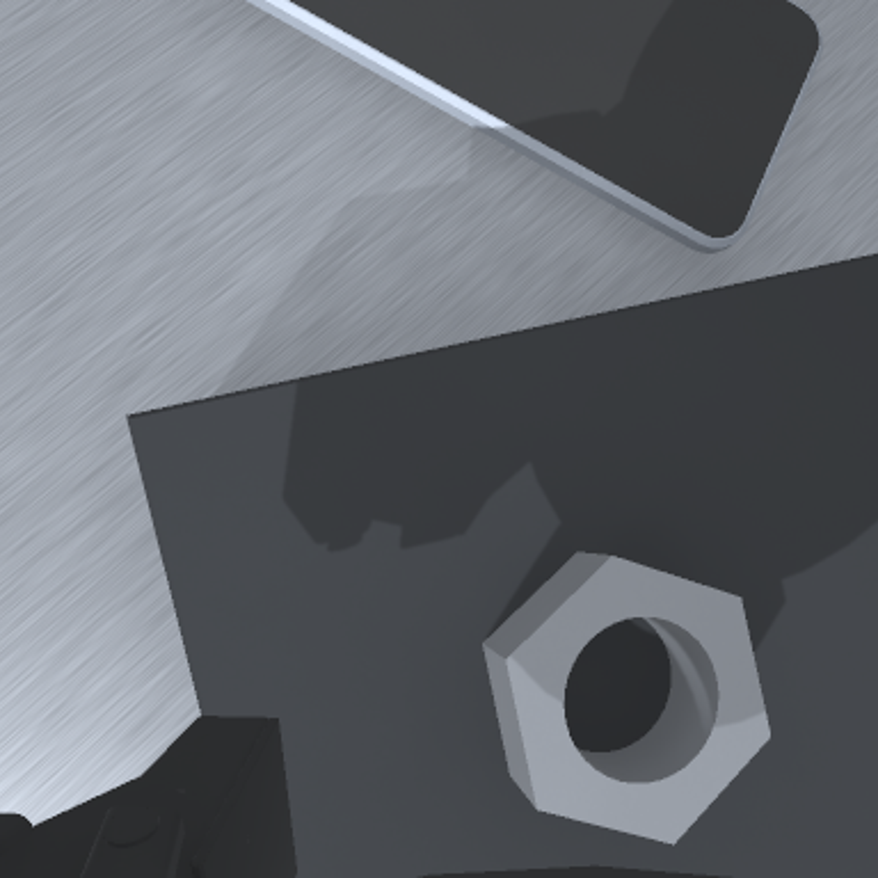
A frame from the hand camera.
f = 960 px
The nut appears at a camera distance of 16 centimeters.
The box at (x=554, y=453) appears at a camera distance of 17 centimeters.
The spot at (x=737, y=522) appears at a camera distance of 17 centimeters.
